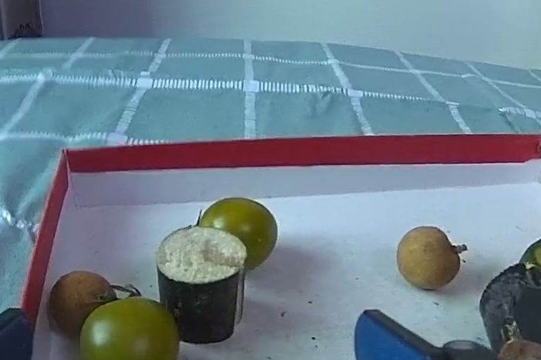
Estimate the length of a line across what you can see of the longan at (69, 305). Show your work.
True span ≈ 2.7 cm
Edges: (52, 325), (98, 274)
Span in the image = √((98 − 52)² + (325 − 274)²) = 69 px
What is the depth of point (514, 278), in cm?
18.7
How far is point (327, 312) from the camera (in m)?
0.22
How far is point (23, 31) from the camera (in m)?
1.25
